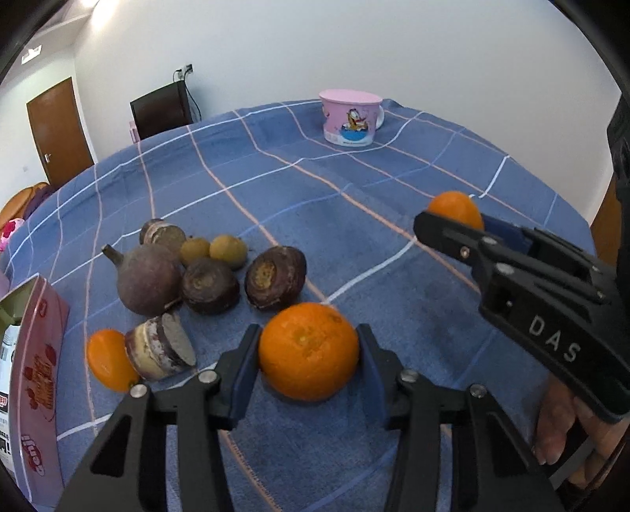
Please report the distance between the lens and the spot at (428, 102). Roughly is fine. Spell it out. Seven hundred twelve millimetres
670 millimetres: is the spot at (163, 125) farther than that from the camera? Yes
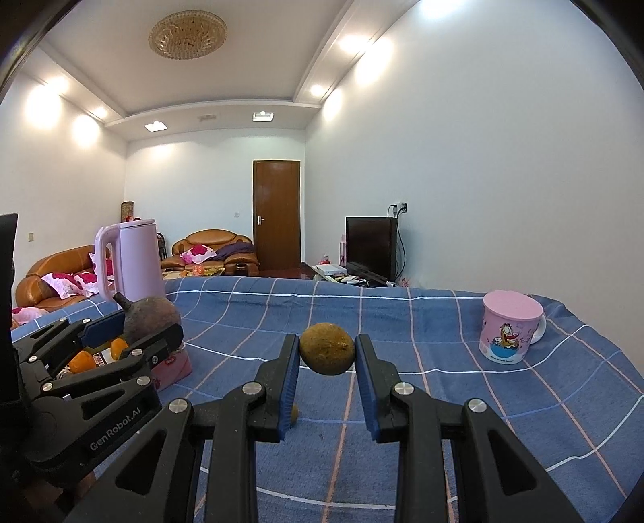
Please report the distance between the lens and the spot at (304, 87). Roughly is fine. Spell it out. Two thousand six hundred forty-one millimetres
6000 millimetres: is the spot at (182, 100) farther than that from the camera? No
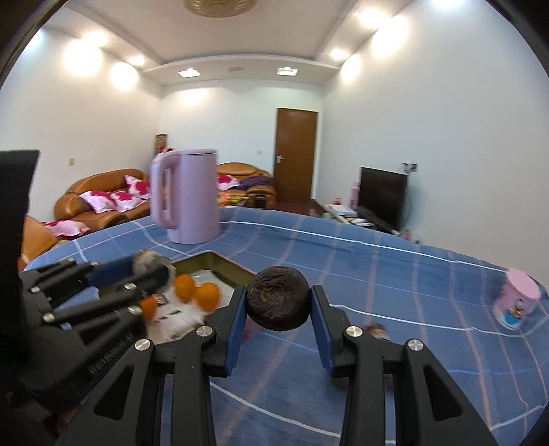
Please report the distance between the lens and the spot at (351, 279). Roughly is fine. Spell it out. Three hundred fifty-six millimetres
300 millimetres: is the spot at (148, 278) farther than that from the camera? No
